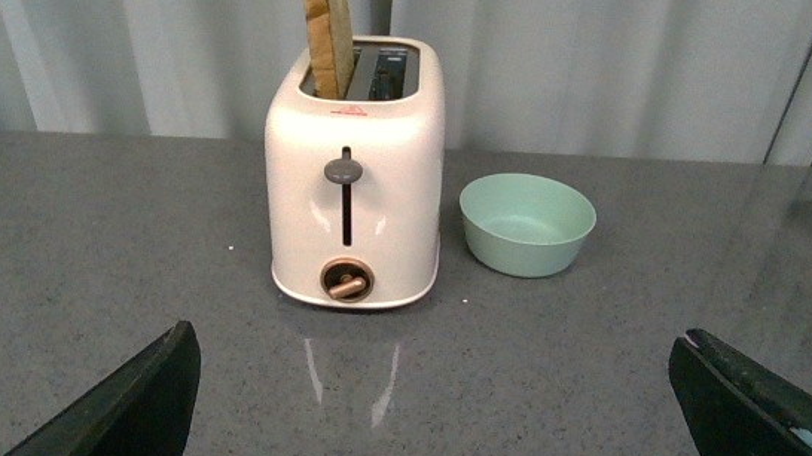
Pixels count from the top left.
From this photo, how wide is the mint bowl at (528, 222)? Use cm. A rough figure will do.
11cm

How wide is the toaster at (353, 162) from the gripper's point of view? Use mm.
121mm

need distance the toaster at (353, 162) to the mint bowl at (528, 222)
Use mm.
265mm

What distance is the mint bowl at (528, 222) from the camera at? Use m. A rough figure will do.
0.58m

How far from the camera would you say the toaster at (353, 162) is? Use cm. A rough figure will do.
38cm

